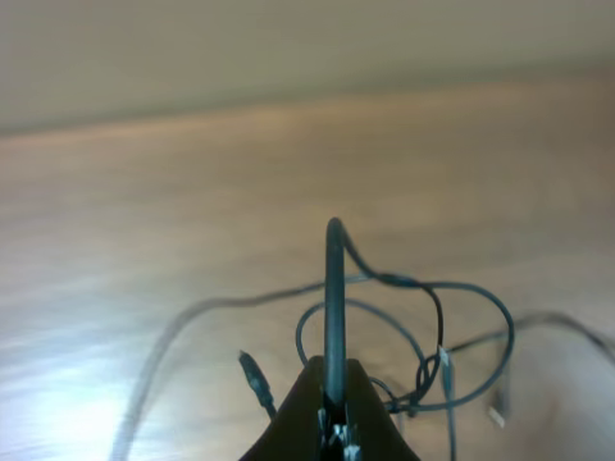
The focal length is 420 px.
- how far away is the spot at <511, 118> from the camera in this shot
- ~48.6 centimeters
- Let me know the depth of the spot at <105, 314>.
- ~39.8 centimeters
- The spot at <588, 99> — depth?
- ~49.8 centimeters
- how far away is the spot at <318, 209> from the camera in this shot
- ~43.9 centimeters
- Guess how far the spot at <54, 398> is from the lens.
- ~36.8 centimeters
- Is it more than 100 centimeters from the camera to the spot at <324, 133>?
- no
